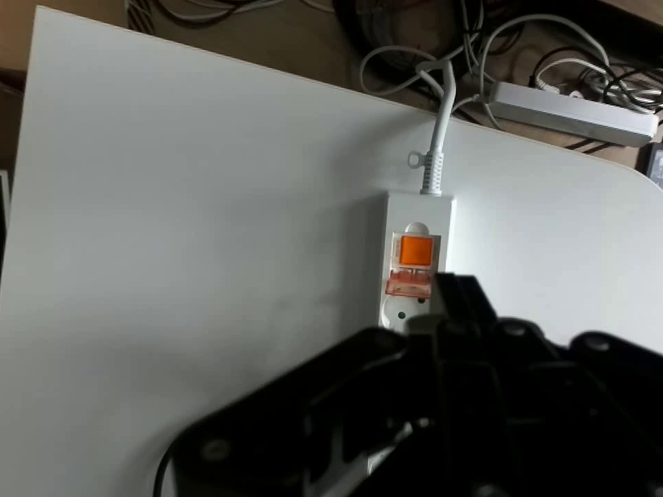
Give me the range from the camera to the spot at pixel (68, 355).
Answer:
about 47.1 cm
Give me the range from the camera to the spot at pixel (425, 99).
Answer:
about 108.5 cm
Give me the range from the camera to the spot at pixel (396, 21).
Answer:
about 108.8 cm
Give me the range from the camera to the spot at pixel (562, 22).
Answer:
about 97.7 cm
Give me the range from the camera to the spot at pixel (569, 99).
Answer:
about 93.5 cm
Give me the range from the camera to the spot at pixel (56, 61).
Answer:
about 42.6 cm
